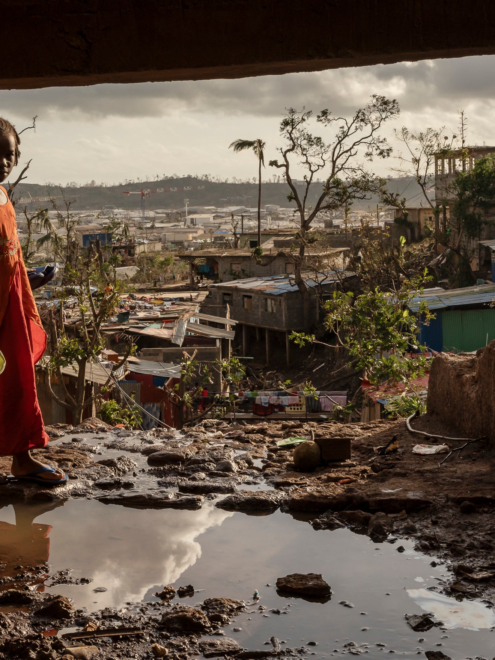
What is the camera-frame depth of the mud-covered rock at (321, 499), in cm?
358.8
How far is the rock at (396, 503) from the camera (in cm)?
352.7
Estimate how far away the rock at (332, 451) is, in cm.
428.9
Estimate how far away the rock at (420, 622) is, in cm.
250.0
